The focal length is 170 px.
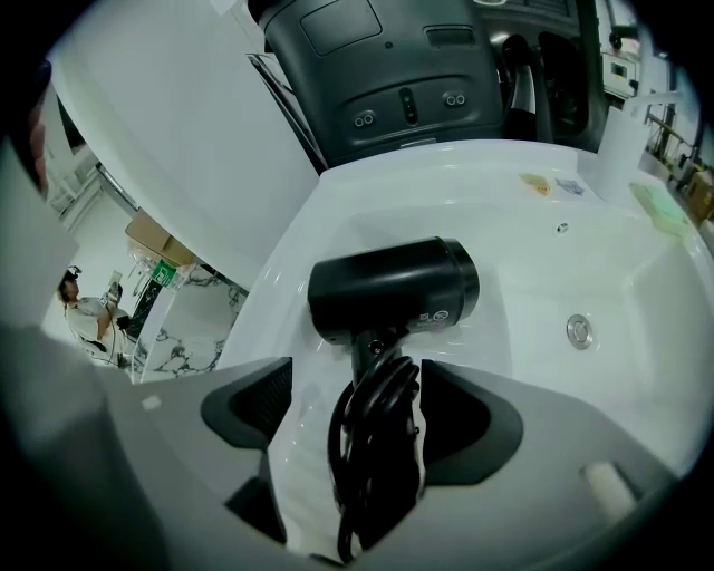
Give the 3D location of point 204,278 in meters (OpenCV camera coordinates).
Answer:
(-0.448, -0.008, 0.391)

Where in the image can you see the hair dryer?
(389, 290)

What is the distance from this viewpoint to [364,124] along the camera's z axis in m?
0.34

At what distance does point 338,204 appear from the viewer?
231mm

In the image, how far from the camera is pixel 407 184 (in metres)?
0.20

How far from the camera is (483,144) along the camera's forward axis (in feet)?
0.53

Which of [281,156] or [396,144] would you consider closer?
[281,156]

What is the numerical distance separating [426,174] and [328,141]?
1.200 ft

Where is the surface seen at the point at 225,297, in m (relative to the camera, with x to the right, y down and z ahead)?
(-0.428, 0.052, 0.461)

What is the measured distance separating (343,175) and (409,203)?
0.13 m

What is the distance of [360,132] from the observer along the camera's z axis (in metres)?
0.35

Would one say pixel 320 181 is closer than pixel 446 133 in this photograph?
Yes

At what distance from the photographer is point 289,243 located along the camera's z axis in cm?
20.7

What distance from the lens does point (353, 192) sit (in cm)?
23.1

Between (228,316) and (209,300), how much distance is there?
0.289 feet

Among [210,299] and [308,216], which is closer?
[308,216]

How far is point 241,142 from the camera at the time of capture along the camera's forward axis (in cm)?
18.5

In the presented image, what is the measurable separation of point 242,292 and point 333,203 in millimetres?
481
